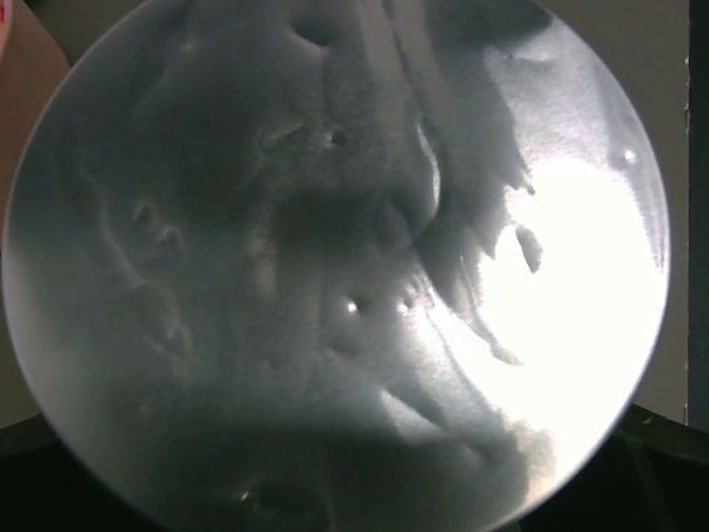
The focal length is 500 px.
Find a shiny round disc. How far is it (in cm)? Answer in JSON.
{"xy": [336, 260], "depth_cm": 6.2}
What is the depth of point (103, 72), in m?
0.067
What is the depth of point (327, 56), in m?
0.068
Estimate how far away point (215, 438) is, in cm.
5.7
